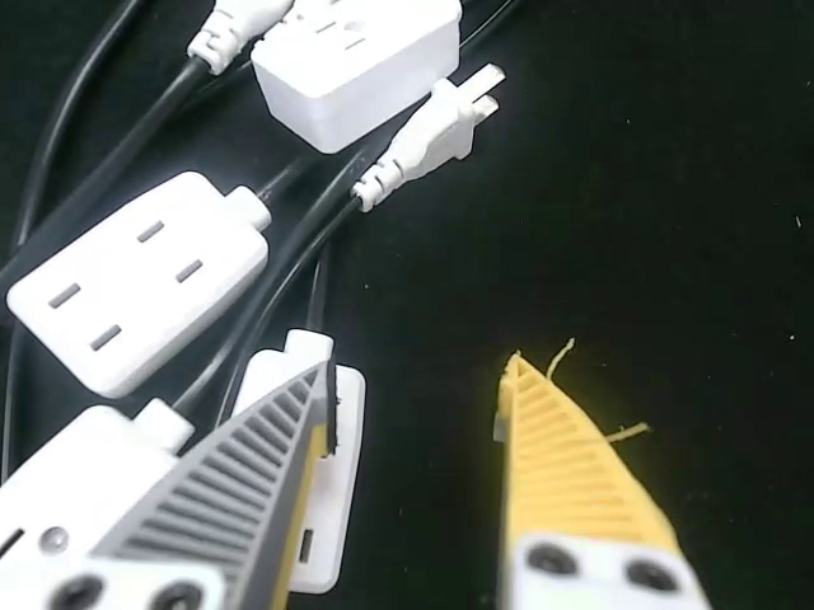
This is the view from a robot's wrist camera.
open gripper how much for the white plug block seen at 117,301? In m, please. 0.032 m
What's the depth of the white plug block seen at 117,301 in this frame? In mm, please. 124 mm
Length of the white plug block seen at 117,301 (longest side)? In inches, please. 2.2 in
